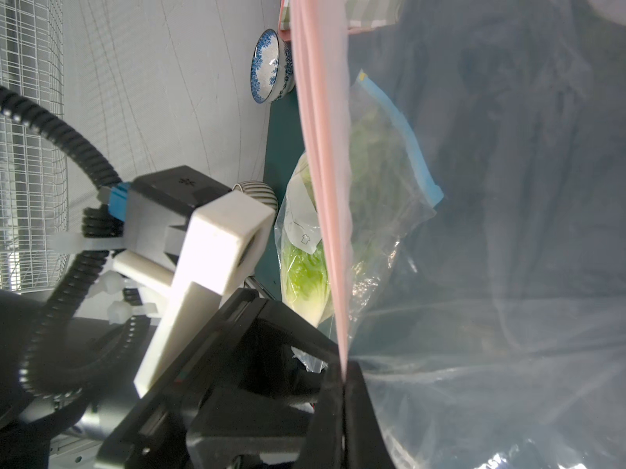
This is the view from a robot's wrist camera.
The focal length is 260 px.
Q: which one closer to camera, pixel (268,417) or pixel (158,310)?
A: pixel (268,417)
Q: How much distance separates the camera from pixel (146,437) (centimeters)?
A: ~10.7 centimeters
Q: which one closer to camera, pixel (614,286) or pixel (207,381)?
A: pixel (207,381)
